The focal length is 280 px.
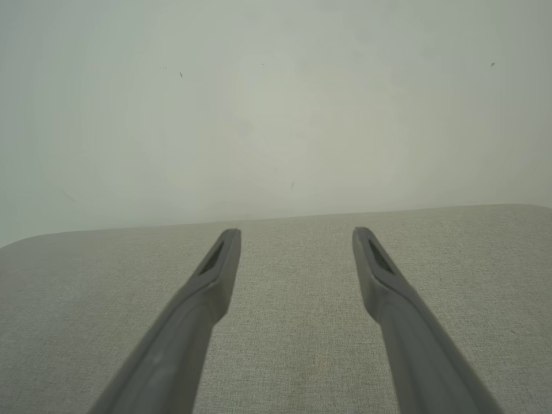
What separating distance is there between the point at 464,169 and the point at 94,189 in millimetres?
810

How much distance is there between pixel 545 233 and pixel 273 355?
0.378 meters

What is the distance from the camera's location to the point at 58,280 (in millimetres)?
401

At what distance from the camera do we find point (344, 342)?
23.9 centimetres

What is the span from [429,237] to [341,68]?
1.056 ft

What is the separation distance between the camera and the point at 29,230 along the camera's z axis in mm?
799

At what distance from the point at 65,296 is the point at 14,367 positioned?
94 mm

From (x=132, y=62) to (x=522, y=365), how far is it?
698mm

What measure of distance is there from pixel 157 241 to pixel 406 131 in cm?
47.0

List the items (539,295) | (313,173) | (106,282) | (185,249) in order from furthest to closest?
(313,173)
(185,249)
(106,282)
(539,295)

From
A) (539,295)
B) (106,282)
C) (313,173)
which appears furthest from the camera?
(313,173)

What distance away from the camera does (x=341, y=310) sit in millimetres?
269

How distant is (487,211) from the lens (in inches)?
15.87

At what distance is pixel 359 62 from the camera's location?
0.471m

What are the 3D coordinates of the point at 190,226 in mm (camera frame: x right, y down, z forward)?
(-147, 33, 503)

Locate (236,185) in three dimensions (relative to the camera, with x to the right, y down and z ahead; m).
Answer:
(-0.084, -0.046, 0.623)

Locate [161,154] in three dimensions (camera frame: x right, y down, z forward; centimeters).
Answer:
(-24.2, -11.0, 62.3)

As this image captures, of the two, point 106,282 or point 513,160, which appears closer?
point 106,282

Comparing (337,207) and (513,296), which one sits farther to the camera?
(337,207)

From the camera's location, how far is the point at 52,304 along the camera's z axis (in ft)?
1.160

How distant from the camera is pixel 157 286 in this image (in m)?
0.350

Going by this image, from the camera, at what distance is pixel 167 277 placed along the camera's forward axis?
0.362 m

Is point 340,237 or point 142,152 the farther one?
point 142,152
